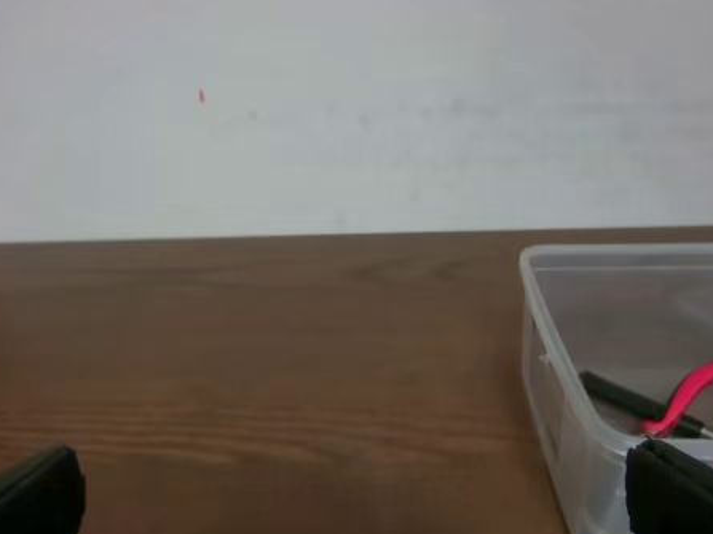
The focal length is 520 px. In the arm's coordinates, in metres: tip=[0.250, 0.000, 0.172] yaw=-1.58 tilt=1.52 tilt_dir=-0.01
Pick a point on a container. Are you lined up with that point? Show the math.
Container: pixel (638, 310)
Spot straight below the gripper: below the image
Offset right in the image ≈ 0.199 m
Offset up in the image ≈ 0.268 m
Image right, in the arm's axes = (cos(yaw), sin(yaw)) = (cos(-1.58), sin(-1.58)) = (-0.009, -1.000)
Image up, in the arm's axes = (-sin(yaw), cos(yaw)) = (1.000, -0.009)
Move = offset right × image right + offset up × image up = 0.199 × (-0.009, -1.000) + 0.268 × (1.000, -0.009) = (0.266, -0.201) m
Target = tip + move = (0.250, 0.000) + (0.266, -0.201) = (0.516, -0.201) m
Distance to move = √(0.266² + (-0.201)²) = 0.333 m
Lined up (within 0.02 m)? 0.333 ≥ 0.02, so no
